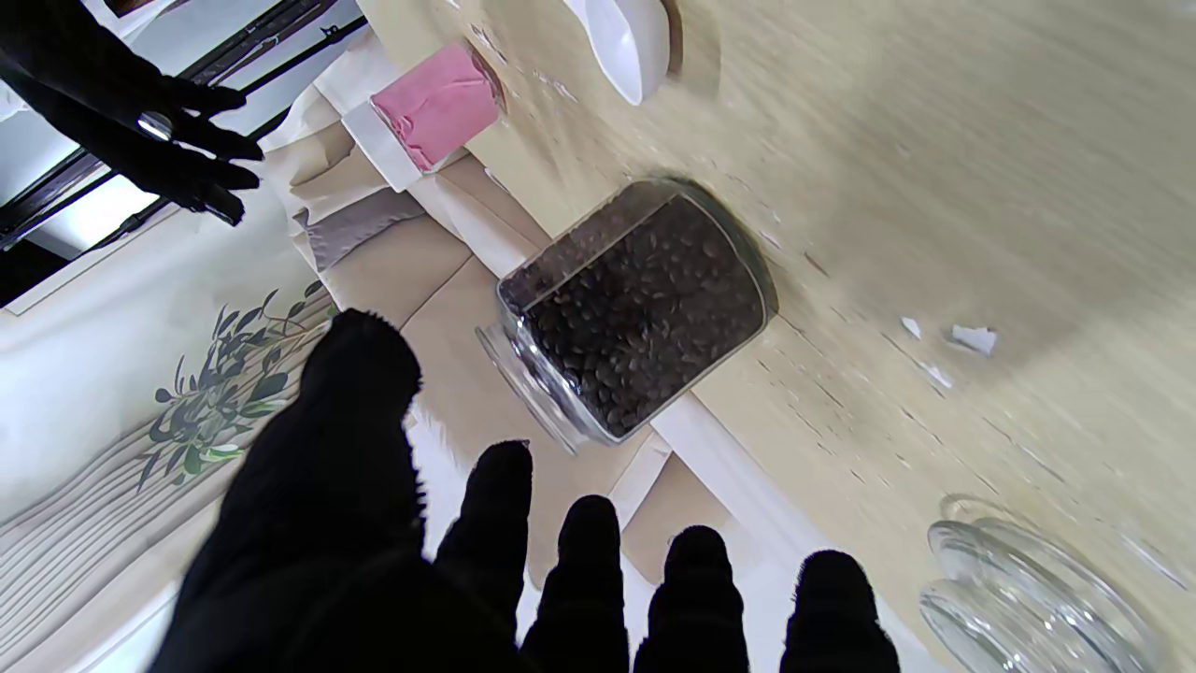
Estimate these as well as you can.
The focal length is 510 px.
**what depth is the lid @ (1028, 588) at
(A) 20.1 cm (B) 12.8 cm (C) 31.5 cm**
(A)

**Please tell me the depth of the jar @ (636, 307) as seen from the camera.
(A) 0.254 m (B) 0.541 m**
(A)

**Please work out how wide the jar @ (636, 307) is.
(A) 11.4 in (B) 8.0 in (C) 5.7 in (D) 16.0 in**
(C)

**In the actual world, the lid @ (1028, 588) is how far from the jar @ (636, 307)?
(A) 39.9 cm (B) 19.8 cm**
(B)

